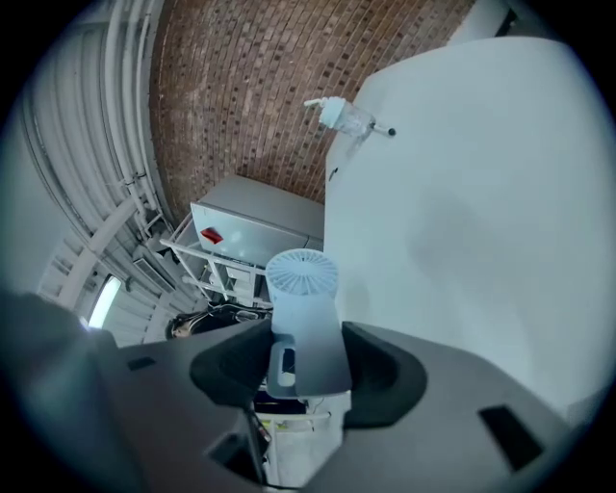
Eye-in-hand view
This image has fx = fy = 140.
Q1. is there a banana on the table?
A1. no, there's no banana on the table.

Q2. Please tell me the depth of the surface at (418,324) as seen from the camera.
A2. Approx. 12.3 centimetres.

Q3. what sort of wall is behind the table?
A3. it's a brown brick wall.

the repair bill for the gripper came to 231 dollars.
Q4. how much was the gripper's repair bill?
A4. 231 dollars

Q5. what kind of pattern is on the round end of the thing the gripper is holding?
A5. it has thin slats spreading out from the center like spokes.

